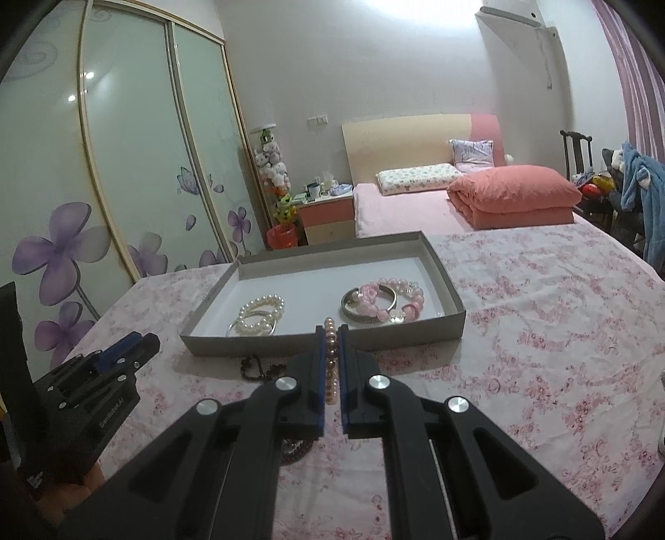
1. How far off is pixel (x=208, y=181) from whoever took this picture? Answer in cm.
150.2
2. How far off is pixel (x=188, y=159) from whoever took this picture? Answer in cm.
132.7
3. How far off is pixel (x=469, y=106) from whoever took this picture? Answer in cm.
173.6
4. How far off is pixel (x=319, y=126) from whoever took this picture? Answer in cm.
201.7
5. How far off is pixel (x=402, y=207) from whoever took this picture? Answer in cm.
151.3
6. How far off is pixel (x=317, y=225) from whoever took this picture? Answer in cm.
211.3
